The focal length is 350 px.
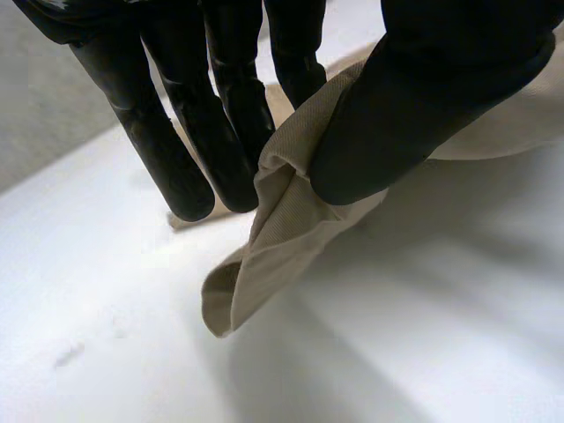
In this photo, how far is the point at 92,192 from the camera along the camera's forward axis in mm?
573

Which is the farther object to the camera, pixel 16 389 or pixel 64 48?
pixel 64 48

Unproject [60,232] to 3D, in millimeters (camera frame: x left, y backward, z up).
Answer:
(331, -511, -27)

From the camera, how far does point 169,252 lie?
1.336ft

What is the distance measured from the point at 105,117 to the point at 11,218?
283 millimetres

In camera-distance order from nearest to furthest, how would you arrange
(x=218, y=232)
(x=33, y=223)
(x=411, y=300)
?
(x=411, y=300) < (x=218, y=232) < (x=33, y=223)

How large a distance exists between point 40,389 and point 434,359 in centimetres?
35.2

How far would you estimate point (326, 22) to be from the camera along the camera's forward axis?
828 mm

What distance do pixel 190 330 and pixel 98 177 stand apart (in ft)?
1.347

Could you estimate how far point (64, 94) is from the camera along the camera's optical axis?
69.6 cm

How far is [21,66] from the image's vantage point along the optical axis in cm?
64.3

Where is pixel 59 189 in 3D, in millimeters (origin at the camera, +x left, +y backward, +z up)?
(405, -622, 44)

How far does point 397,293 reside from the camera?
0.957 ft

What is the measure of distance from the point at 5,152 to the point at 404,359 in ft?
2.624

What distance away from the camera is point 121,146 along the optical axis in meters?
0.677

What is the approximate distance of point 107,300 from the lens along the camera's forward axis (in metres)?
0.381

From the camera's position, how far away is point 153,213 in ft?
1.554

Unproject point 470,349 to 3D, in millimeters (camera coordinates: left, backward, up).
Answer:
(-136, -249, -98)

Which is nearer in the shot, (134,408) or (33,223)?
(134,408)

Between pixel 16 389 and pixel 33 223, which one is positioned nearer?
pixel 16 389

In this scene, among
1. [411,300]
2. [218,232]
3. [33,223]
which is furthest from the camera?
[33,223]

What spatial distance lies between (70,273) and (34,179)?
1.246ft

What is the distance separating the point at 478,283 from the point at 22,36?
818mm
